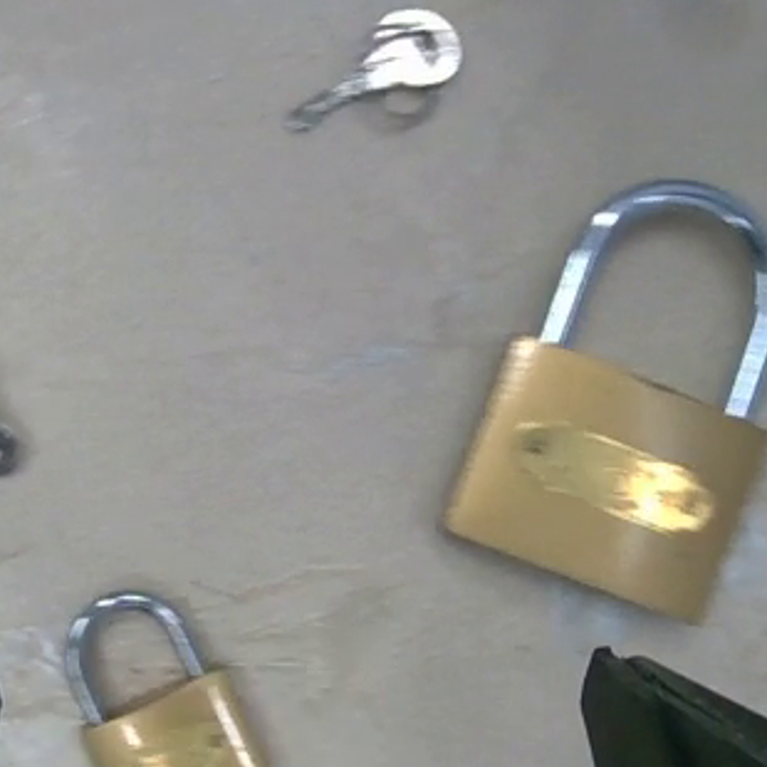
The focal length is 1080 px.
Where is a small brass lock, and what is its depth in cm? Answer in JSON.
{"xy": [174, 750], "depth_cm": 25.4}
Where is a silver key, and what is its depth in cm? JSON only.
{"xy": [414, 63], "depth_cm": 26.2}
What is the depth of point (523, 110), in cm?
26.5
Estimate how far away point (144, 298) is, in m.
0.260
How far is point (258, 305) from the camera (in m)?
0.262
